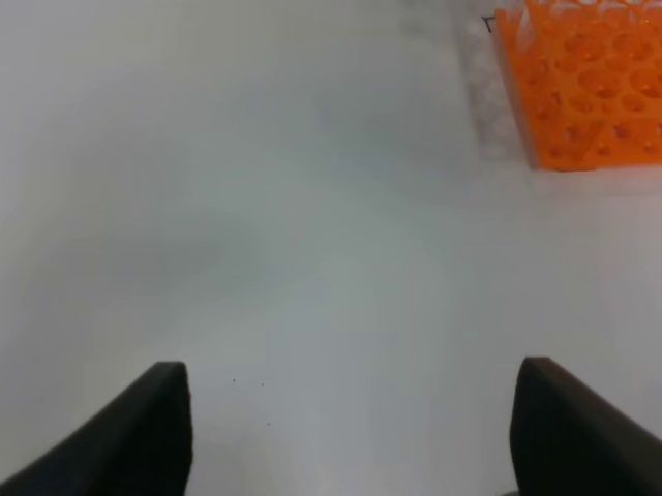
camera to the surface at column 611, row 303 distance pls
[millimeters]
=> 398
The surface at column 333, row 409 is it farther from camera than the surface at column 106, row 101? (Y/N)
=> N
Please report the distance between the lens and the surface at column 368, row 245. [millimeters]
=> 411
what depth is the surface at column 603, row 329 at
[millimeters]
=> 389
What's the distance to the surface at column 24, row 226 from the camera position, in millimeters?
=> 403
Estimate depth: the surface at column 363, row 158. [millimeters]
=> 448
